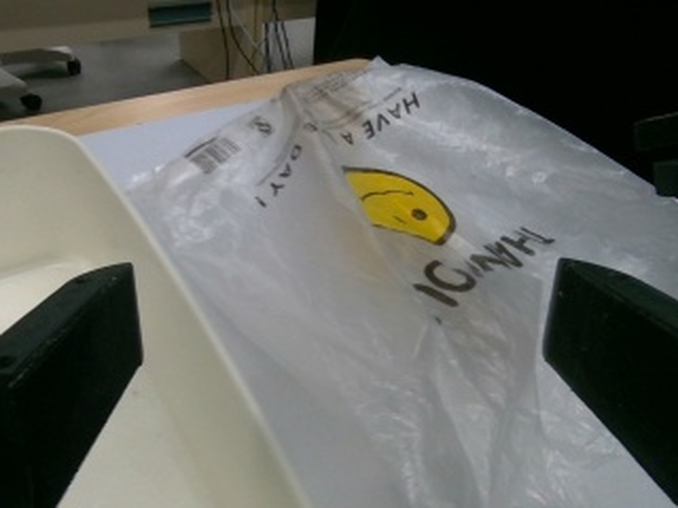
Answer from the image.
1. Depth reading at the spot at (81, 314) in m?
0.072
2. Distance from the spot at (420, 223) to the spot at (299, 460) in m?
0.198
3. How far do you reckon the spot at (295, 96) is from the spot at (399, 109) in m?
0.093
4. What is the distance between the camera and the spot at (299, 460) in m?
0.224
